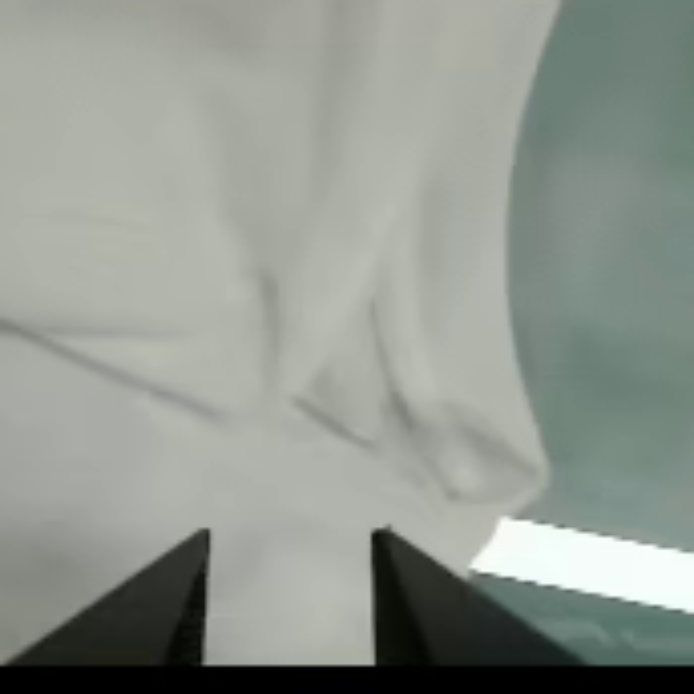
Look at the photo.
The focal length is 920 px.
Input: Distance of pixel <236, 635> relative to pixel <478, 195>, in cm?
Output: ~16.5 centimeters
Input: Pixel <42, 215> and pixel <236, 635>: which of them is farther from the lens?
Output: pixel <236, 635>
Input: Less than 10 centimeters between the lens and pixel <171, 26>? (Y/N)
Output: N
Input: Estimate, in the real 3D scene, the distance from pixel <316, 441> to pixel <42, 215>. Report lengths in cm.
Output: ~9.4 centimeters
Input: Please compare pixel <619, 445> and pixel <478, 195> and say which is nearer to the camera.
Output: pixel <478, 195>
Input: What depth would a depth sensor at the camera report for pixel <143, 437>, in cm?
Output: ~25.2 centimeters
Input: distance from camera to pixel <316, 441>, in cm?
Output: ~25.3 centimeters
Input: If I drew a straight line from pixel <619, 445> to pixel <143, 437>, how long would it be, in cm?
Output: ~13.0 centimeters
